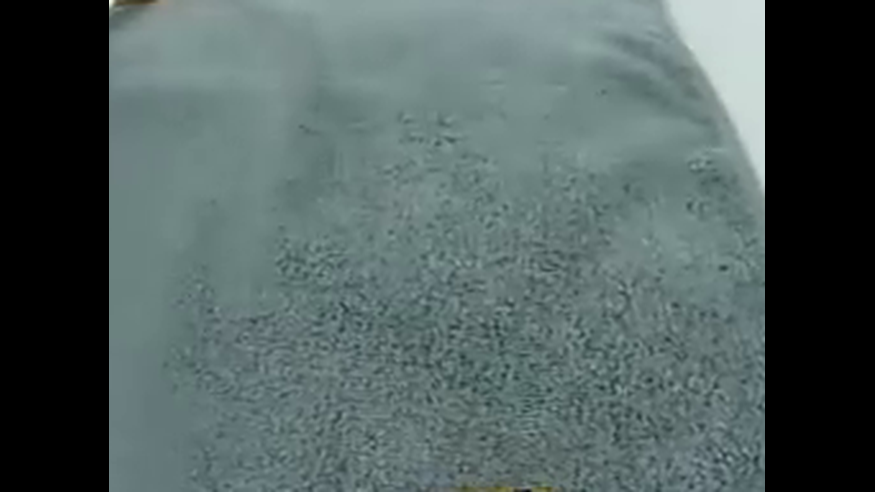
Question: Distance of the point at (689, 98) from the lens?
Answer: Roughly 199mm.

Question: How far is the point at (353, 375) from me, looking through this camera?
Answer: Roughly 137mm.

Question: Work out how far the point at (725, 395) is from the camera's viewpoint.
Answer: Roughly 124mm.

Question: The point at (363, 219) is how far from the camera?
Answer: Roughly 167mm.

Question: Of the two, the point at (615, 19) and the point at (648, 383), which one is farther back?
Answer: The point at (615, 19).

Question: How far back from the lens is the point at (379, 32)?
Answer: Roughly 233mm.

